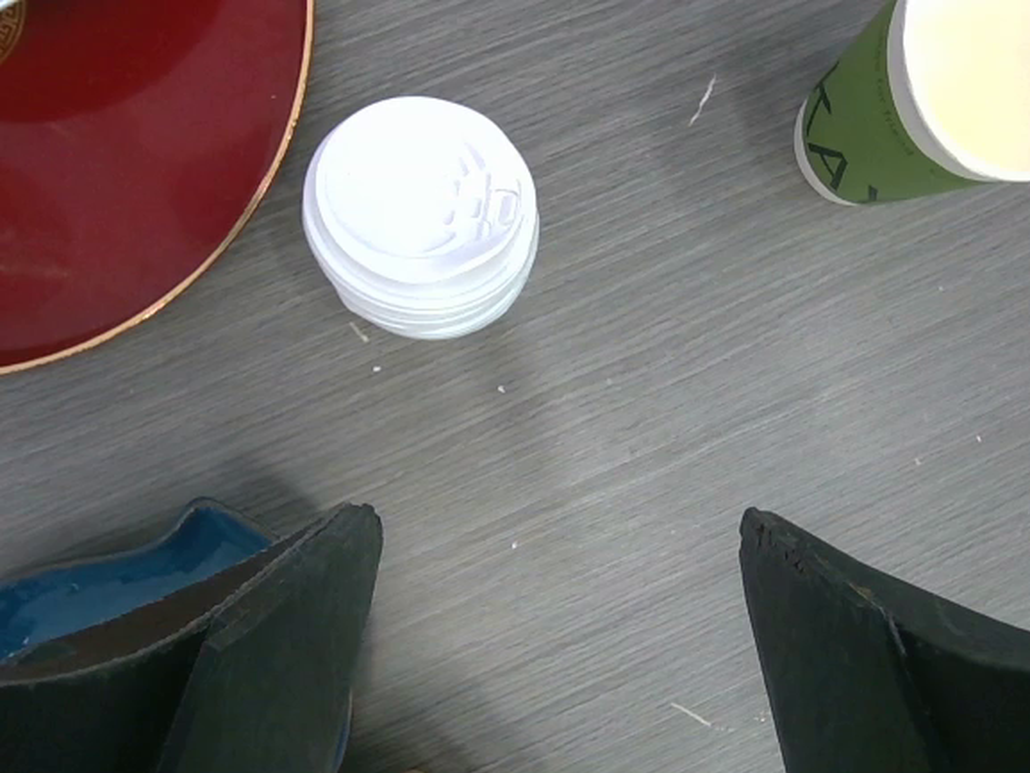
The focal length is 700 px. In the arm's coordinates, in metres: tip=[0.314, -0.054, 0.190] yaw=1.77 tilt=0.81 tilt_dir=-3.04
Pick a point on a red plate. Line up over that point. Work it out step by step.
Red plate: pixel (149, 111)
Where the gripper would land: (521, 443)
Gap right in the picture ≈ -0.154 m
Gap up in the picture ≈ 0.139 m
Picture right, in the arm's axes = (cos(yaw), sin(yaw)) = (cos(1.77), sin(1.77)) = (-0.198, 0.980)
Picture up, in the arm's axes = (-sin(yaw), cos(yaw)) = (-0.980, -0.198)
Move = gap right · picture right + gap up · picture up = -0.154 · (-0.198, 0.980) + 0.139 · (-0.980, -0.198) = (-0.106, -0.178) m
New position = tip + move = (0.314, -0.054) + (-0.106, -0.178) = (0.208, -0.232) m
Distance to move = √((-0.106)² + (-0.178)²) = 0.207 m
Lined up before the move (within 0.02 m)? 0.207 ≥ 0.02, so no
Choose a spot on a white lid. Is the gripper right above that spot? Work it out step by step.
White lid: pixel (422, 186)
Where the gripper would land: (521, 443)
Gap right in the picture ≈ -0.039 m
Gap up in the picture ≈ 0.102 m
Picture right, in the arm's axes = (cos(yaw), sin(yaw)) = (cos(1.77), sin(1.77)) = (-0.198, 0.980)
Picture up, in the arm's axes = (-sin(yaw), cos(yaw)) = (-0.980, -0.198)
Move = gap right · picture right + gap up · picture up = -0.039 · (-0.198, 0.980) + 0.102 · (-0.980, -0.198) = (-0.092, -0.058) m
New position = tip + move = (0.314, -0.054) + (-0.092, -0.058) = (0.222, -0.112) m
Distance to move = √((-0.092)² + (-0.058)²) = 0.109 m
Lined up (within 0.02 m)? 0.109 ≥ 0.02, so no
